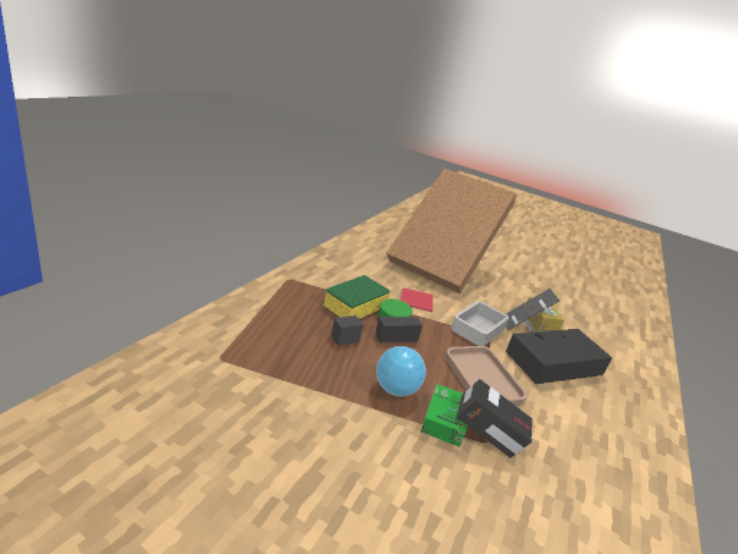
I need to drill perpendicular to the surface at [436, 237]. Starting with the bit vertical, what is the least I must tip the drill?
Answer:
40 degrees
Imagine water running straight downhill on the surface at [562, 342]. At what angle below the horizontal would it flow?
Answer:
0 degrees
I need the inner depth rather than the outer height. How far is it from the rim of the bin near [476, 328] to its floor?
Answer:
2 cm
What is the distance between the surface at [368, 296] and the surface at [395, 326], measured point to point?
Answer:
8 cm
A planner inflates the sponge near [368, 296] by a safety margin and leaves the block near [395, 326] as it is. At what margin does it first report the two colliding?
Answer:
4 cm
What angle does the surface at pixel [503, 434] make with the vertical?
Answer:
0 degrees
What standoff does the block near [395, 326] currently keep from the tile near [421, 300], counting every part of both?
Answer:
8 cm
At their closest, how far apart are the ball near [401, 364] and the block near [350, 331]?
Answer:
8 cm
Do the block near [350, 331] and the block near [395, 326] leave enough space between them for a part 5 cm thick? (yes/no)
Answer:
No
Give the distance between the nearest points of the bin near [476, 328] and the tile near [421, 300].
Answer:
5 cm
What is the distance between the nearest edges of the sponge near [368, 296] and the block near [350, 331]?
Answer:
2 cm
